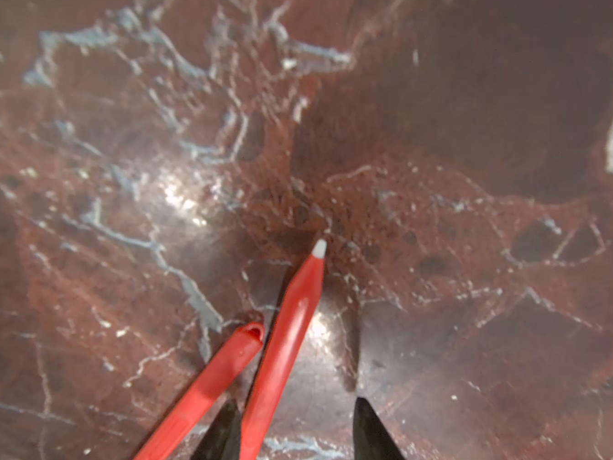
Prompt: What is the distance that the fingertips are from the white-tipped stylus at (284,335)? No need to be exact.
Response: ~1 inch

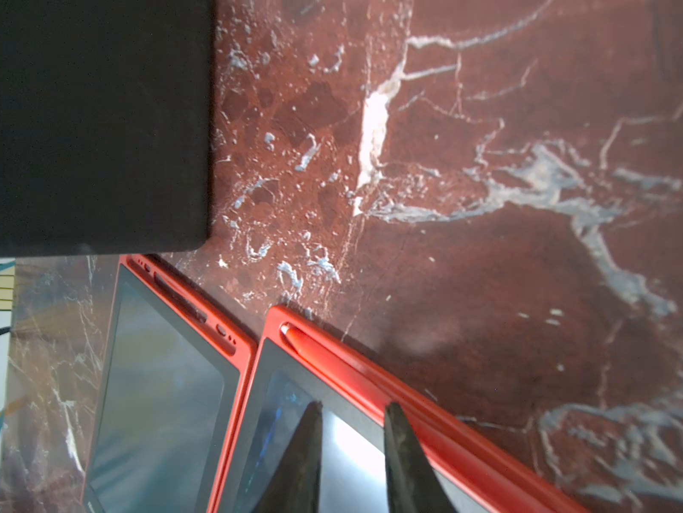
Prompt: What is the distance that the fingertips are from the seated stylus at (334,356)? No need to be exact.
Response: ~1 inch

